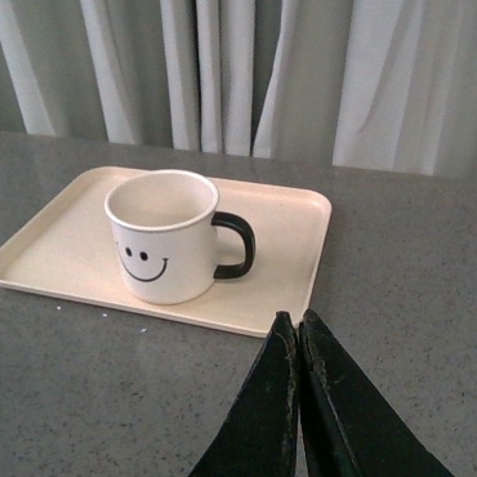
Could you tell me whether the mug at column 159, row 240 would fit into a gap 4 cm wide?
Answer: no
